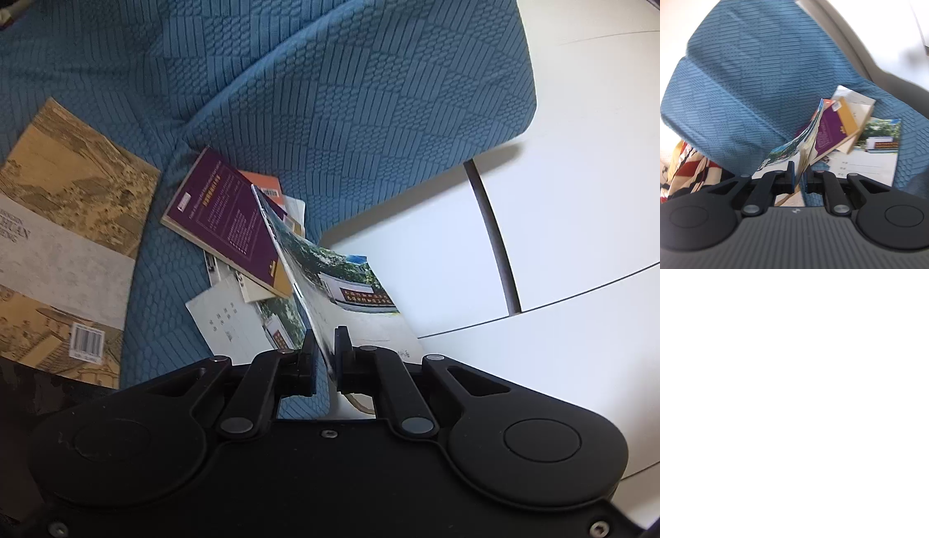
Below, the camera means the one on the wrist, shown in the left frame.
<question>Give me the depth of the purple book at pixel (x=231, y=227). Answer in inches.</question>
<answer>16.4 inches.</answer>
<question>If I'm looking through this camera, how far away is the blue sofa cover at pixel (x=372, y=103), in inches?</question>
<answer>16.3 inches.</answer>
<question>I need to know which of the spot at (x=382, y=57) and the spot at (x=346, y=174) is farther from the camera.</question>
<answer>The spot at (x=346, y=174).</answer>
